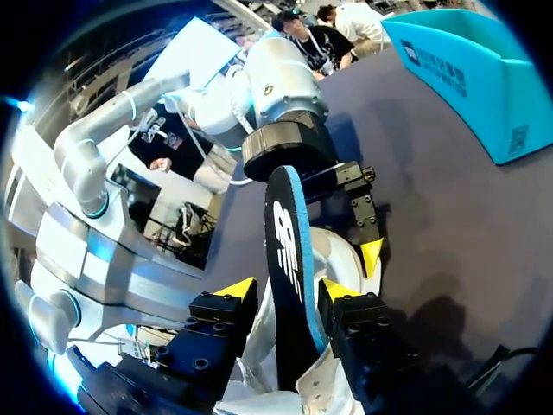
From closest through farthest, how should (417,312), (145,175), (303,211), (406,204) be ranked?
(303,211) → (417,312) → (406,204) → (145,175)

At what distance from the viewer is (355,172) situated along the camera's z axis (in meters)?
0.155

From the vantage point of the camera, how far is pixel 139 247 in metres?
0.534

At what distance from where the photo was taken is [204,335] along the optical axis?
59 millimetres

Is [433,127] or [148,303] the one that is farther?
[148,303]

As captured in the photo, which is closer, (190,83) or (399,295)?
(399,295)

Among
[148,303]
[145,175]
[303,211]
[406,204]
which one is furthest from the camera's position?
[145,175]

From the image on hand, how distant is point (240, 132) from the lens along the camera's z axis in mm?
273

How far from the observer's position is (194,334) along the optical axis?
5.7 cm

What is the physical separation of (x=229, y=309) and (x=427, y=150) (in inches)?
11.06

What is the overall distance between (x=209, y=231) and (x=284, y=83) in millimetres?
2341

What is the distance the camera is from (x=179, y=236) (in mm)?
1926

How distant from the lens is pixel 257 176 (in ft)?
0.511

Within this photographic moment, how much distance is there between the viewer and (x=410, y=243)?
16.5 cm

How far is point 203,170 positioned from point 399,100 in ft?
3.768

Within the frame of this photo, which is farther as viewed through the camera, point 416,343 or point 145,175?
point 145,175

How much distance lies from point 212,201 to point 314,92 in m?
3.029

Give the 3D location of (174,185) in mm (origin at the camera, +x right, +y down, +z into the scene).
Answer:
(-1738, -412, 2345)

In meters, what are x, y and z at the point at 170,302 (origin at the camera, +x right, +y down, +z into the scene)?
(-0.467, 0.354, 0.544)

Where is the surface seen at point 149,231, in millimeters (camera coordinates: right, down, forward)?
(-1963, 263, 2016)

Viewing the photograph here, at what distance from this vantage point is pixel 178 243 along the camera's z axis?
1942 millimetres

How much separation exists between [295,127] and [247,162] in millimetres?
48

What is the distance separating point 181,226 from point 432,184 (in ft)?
7.560
